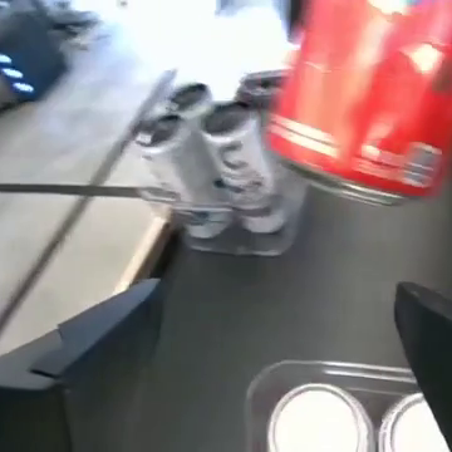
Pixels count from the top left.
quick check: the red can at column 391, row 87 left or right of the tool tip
Right.
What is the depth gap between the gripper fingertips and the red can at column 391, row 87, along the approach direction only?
~51 millimeters.
